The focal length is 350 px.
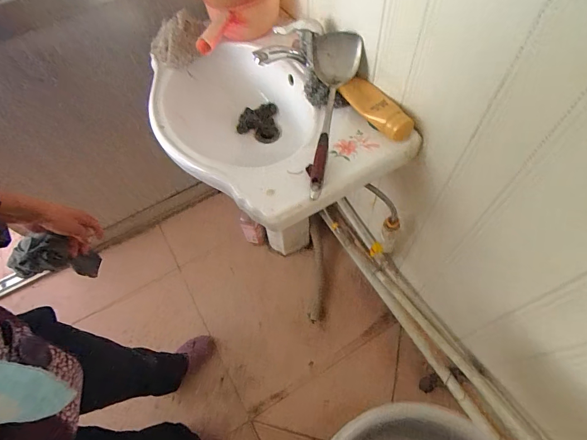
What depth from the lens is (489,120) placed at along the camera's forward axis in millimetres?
511

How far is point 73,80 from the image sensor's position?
91.2 cm

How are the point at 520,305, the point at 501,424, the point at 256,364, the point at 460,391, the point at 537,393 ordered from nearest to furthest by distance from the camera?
the point at 520,305, the point at 537,393, the point at 501,424, the point at 460,391, the point at 256,364

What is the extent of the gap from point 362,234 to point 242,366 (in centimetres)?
60.6

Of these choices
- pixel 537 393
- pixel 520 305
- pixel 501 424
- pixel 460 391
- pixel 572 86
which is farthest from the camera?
pixel 460 391

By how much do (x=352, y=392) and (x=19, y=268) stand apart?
3.125ft

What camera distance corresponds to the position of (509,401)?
2.589 feet

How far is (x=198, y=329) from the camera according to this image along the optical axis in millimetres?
1239

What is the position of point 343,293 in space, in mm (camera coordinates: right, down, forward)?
(178, 265, 1248)

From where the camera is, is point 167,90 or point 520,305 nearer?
point 520,305

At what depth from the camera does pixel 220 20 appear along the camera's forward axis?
2.528 ft

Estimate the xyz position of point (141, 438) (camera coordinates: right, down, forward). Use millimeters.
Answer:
(-401, 577, 920)

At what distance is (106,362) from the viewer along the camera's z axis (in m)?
1.014

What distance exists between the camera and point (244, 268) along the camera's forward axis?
1.340m

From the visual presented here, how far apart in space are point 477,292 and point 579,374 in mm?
225

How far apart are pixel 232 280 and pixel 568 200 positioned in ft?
3.573

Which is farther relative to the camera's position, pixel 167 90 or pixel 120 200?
pixel 120 200

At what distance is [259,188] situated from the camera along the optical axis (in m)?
0.609

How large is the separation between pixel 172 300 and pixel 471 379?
99.1 centimetres

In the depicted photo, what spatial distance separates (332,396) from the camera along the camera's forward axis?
3.661 ft

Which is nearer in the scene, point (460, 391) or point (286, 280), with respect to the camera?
point (460, 391)

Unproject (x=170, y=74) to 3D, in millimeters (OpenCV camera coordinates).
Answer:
(-274, -324, 789)

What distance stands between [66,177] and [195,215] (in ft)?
1.547
